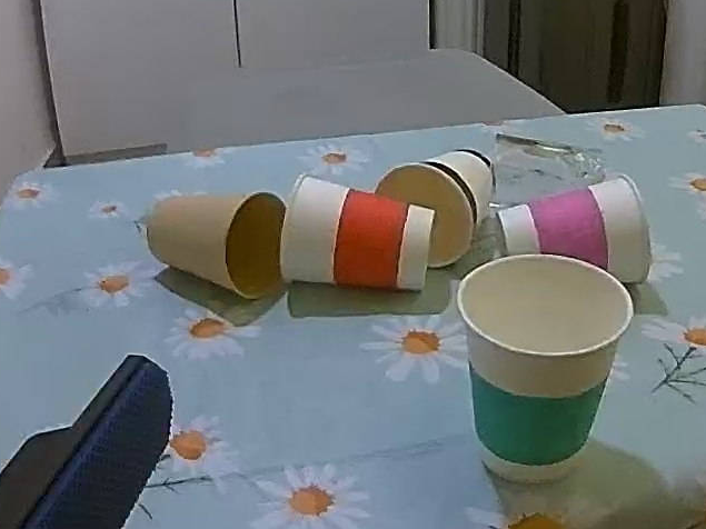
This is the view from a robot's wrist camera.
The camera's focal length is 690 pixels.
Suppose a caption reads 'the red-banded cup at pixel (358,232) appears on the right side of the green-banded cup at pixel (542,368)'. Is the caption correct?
no
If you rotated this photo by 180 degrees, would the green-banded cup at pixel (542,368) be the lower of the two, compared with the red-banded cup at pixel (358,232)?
no
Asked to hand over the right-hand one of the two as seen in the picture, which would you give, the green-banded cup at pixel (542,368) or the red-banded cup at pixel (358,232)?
the green-banded cup
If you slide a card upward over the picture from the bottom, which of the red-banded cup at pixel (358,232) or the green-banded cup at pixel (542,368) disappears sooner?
the green-banded cup
